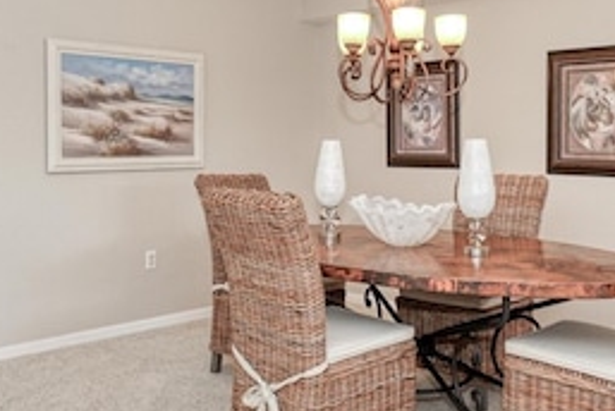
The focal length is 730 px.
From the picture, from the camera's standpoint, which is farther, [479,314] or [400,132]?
[400,132]

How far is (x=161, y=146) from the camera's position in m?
4.46

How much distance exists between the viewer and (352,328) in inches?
100

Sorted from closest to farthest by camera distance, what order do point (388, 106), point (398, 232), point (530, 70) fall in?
1. point (398, 232)
2. point (530, 70)
3. point (388, 106)

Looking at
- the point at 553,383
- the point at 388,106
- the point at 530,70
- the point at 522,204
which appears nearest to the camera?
the point at 553,383

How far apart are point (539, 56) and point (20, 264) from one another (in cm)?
309

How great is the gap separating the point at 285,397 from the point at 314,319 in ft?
0.91

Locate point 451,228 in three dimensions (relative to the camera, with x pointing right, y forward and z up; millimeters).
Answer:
(737, 3759, -113)

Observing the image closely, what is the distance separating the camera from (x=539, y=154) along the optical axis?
4150 millimetres

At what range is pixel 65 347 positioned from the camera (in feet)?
13.3

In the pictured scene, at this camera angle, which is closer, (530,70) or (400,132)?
(530,70)

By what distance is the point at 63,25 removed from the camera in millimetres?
4000

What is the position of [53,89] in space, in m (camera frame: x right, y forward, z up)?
(-1.38, 3.96, 0.64)

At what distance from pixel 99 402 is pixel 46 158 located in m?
1.45

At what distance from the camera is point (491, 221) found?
3.50m

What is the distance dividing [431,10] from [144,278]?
2457 mm

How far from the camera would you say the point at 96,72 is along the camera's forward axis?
4.13m

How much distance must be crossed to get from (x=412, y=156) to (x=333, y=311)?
229cm

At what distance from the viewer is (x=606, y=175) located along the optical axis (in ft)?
12.7

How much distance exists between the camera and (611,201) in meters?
3.86

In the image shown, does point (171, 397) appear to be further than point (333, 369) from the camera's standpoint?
Yes

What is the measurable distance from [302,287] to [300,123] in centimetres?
314

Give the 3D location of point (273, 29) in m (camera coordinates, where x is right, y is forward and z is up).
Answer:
(-0.24, 5.07, 1.24)
